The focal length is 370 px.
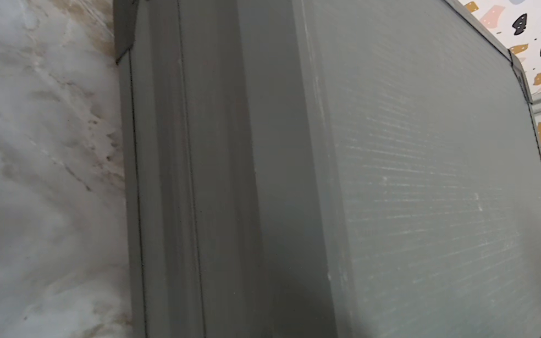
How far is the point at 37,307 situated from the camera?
0.131 metres

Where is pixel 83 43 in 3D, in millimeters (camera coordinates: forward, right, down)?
(163, -80, -51)

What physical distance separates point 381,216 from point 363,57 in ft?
0.167

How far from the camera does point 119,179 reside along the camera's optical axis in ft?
0.525

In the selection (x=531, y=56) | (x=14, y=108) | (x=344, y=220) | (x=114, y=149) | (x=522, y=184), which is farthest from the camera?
(x=531, y=56)

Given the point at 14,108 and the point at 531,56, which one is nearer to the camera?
the point at 14,108

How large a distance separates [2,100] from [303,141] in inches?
4.62

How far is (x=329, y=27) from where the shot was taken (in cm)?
11.3

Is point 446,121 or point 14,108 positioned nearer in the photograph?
point 14,108

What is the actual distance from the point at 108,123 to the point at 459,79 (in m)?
0.174

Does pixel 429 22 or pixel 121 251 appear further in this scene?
pixel 429 22

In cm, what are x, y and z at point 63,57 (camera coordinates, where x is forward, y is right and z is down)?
(15.6, -8.5, -4.3)

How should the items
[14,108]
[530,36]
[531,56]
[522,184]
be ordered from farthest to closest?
[531,56]
[530,36]
[522,184]
[14,108]

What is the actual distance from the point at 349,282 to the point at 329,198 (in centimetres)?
1.9

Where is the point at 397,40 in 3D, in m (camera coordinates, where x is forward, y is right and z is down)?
(0.148, 0.051, -0.048)

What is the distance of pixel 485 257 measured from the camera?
166 millimetres

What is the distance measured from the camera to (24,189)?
0.137 metres

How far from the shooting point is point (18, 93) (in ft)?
0.466

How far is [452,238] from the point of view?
0.145m

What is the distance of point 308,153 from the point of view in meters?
0.090

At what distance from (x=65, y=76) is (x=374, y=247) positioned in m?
0.137

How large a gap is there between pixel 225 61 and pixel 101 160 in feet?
0.277

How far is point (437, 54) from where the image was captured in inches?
7.10
